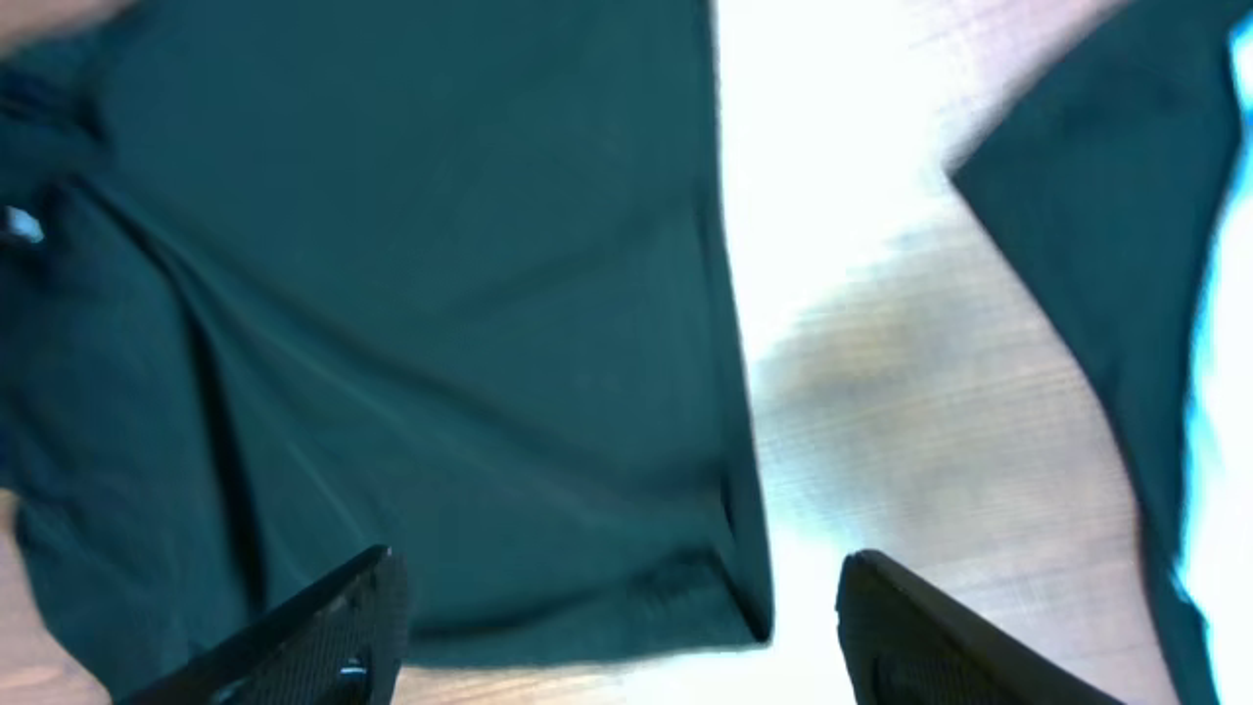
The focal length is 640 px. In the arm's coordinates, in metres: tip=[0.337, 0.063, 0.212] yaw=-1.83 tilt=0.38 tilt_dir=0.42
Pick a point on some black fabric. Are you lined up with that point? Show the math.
Black fabric: at (1089, 183)
Where the gripper would land: (734, 360)
Error right in the picture ~ 0.141 m
Error up in the picture ~ 0.081 m
Picture right, in the arm's axes = (cos(yaw), sin(yaw)) = (cos(-1.83), sin(-1.83)) = (-0.256, -0.967)
Picture up, in the arm's axes = (-sin(yaw), cos(yaw)) = (0.967, -0.256)
Move = error right * picture right + error up * picture up = 0.141 * (-0.256, -0.967) + 0.081 * (0.967, -0.256) = (0.042, -0.157) m
Goal = tip + move = (0.337, 0.063) + (0.042, -0.157) = (0.379, -0.094) m
Distance to move = sqrt(0.042**2 + (-0.157)**2) = 0.163 m
Lined up (within 0.02 m)? 0.163 >= 0.02, so no
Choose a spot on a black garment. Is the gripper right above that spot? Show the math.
Black garment: at (367, 314)
Where the gripper would land: (734, 360)
Error right in the picture ~ -0.207 m
Error up in the picture ~ 0.016 m
Picture right, in the arm's axes = (cos(yaw), sin(yaw)) = (cos(-1.83), sin(-1.83)) = (-0.256, -0.967)
Picture up, in the arm's axes = (-sin(yaw), cos(yaw)) = (0.967, -0.256)
Move = error right * picture right + error up * picture up = -0.207 * (-0.256, -0.967) + 0.016 * (0.967, -0.256) = (0.068, 0.196) m
Goal = tip + move = (0.337, 0.063) + (0.068, 0.196) = (0.405, 0.259) m
Distance to move = sqrt(0.068**2 + 0.196**2) = 0.207 m
Lined up (within 0.02 m)? 0.207 >= 0.02, so no
